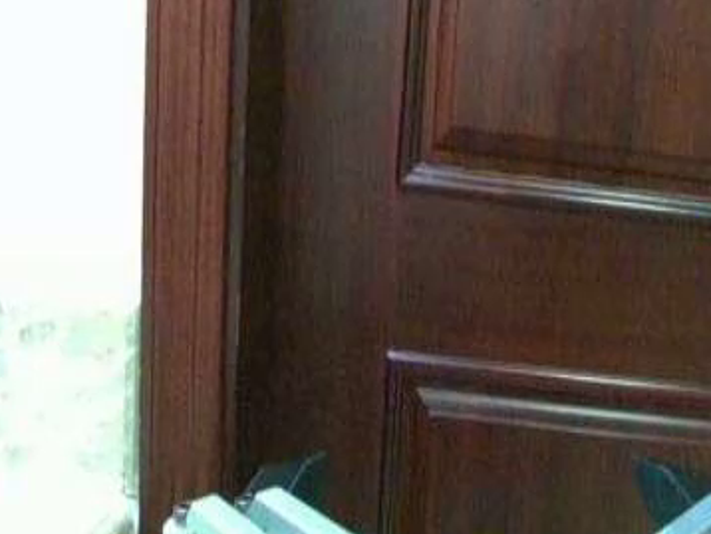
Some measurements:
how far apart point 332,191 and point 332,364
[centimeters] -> roughly 12.3 centimeters
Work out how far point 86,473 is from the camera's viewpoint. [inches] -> roughly 21.7 inches
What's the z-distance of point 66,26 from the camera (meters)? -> roughly 0.540 meters
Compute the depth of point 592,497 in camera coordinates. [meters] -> roughly 0.599 meters
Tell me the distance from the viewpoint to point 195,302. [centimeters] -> roughly 52.4 centimeters
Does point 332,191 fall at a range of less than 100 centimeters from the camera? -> yep
